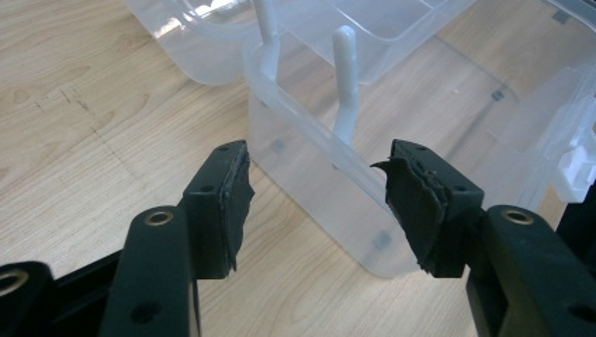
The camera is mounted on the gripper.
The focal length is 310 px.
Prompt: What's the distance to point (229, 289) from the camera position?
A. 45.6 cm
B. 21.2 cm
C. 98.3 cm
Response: B.

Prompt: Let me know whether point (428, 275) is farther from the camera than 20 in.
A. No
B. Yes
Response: A.

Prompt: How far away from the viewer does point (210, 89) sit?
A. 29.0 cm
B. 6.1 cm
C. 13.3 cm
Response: A.

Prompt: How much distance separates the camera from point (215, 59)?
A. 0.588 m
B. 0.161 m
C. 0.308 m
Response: C.

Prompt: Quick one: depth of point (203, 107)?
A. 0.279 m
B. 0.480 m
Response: A.

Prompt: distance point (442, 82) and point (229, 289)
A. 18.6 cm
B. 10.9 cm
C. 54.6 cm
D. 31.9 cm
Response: D.

